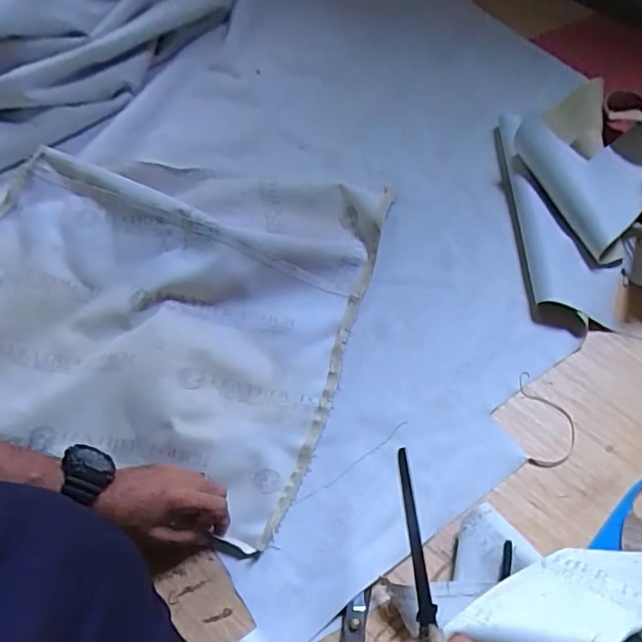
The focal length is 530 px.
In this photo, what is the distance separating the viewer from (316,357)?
2.283 feet

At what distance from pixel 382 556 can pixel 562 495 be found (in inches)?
8.78

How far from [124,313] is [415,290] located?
38.5 cm

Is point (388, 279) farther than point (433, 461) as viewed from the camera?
Yes

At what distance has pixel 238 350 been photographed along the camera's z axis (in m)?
0.712

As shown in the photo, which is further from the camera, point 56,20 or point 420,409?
point 56,20

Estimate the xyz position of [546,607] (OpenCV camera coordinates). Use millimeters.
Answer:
(207, 263, 430)

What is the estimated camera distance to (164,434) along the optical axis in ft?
2.109

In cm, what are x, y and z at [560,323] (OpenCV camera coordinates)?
(32.0, 0.5, 68.2)

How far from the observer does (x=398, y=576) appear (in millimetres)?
547

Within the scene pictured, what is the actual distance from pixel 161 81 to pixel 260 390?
0.573 m

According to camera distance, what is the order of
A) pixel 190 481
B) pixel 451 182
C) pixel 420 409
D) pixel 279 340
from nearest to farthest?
pixel 190 481, pixel 420 409, pixel 279 340, pixel 451 182

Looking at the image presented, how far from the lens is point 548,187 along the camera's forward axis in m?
0.754

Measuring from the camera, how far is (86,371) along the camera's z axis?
714mm

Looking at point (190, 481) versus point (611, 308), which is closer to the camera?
point (190, 481)

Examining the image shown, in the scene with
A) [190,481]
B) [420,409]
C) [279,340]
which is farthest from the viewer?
[279,340]

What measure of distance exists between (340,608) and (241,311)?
40.0 cm

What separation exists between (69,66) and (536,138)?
2.298ft

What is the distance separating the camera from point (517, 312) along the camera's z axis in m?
0.699

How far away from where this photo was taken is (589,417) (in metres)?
0.618

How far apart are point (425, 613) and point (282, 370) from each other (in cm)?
35.5

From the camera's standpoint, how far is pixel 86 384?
70.3 centimetres

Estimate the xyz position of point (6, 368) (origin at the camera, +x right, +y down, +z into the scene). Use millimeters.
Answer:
(-392, 69, 735)
